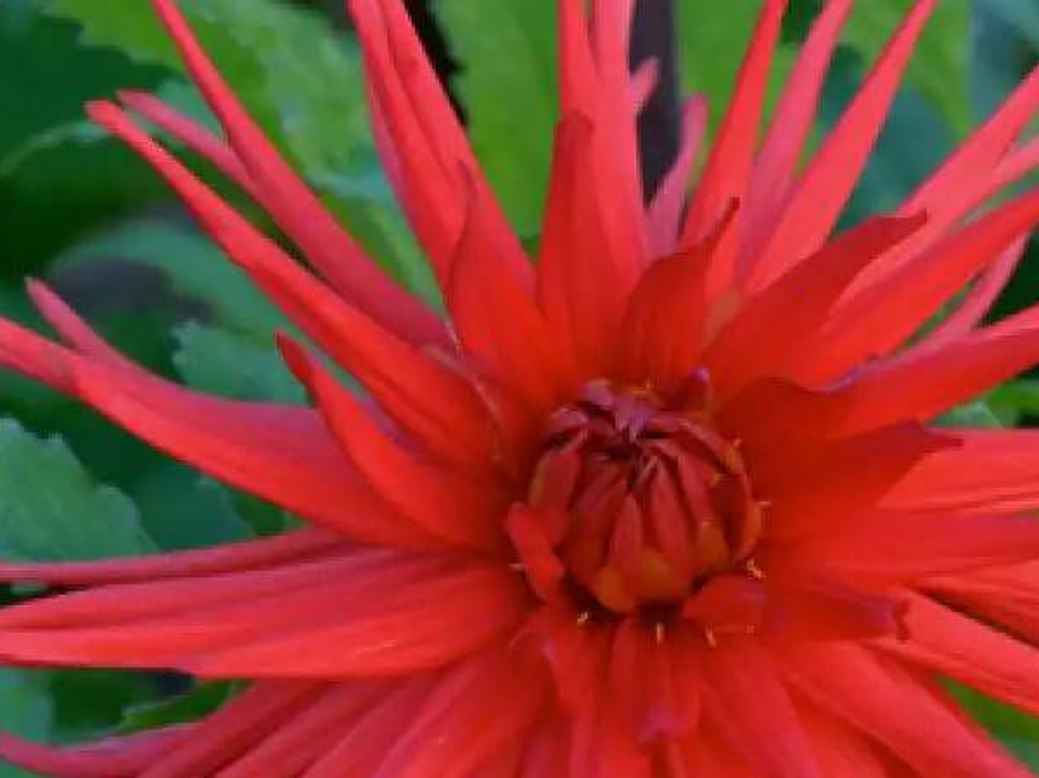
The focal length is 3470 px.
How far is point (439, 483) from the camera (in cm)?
30.6
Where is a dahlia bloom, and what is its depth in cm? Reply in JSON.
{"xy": [649, 597], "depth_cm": 31.2}
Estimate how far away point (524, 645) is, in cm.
30.6
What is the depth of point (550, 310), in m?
0.310
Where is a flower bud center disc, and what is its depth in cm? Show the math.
Location: (635, 500)
Opposite edges: (519, 557), (739, 450)
Size in the image = √((739 − 519)² + (557 − 450)²) = 245 px
True size ≈ 2.2 cm
Depth = focal length × true size ÷ size in the image = 3470 × 2.2 ÷ 245 = 31.2 cm
